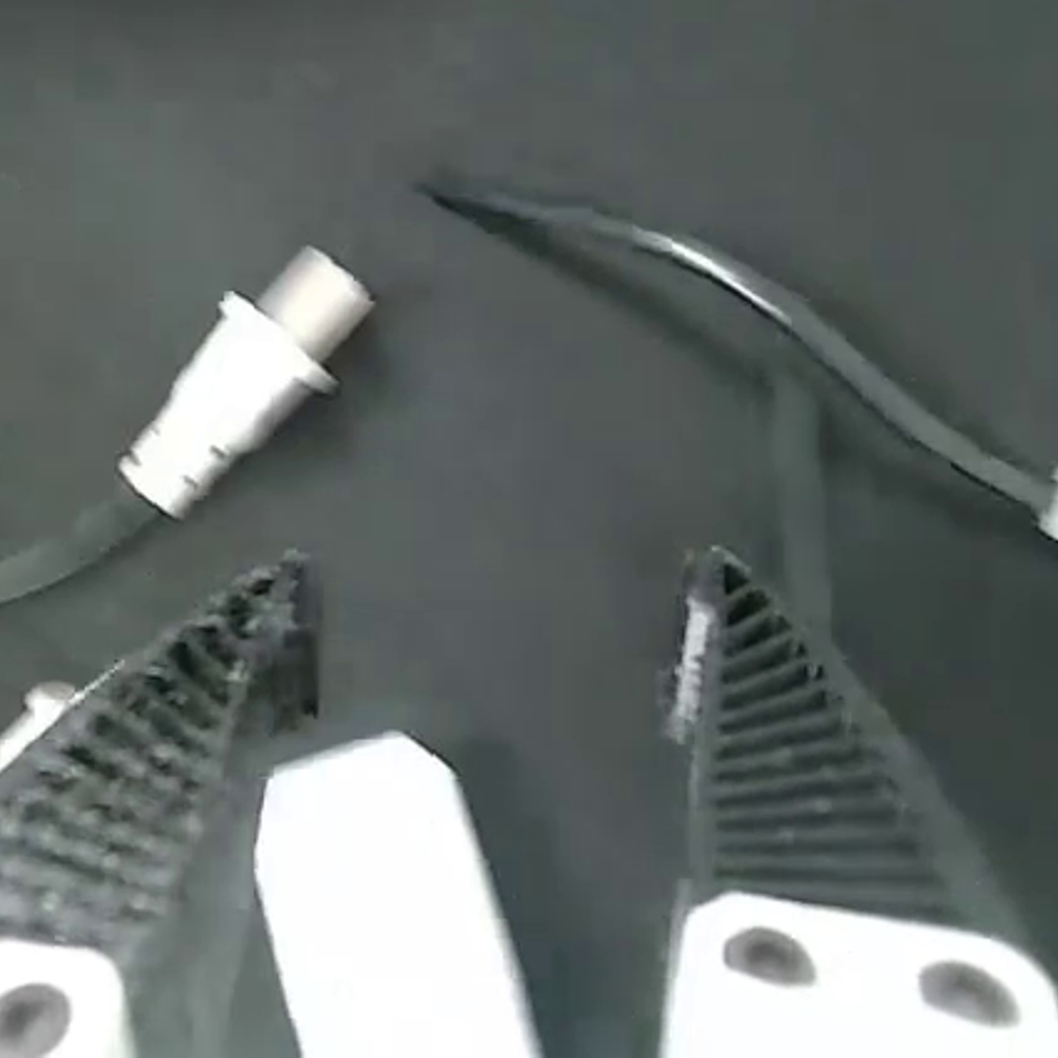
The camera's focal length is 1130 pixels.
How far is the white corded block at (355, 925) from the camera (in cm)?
17.2
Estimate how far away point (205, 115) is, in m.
0.229
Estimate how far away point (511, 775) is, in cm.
19.1
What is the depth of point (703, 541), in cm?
19.6
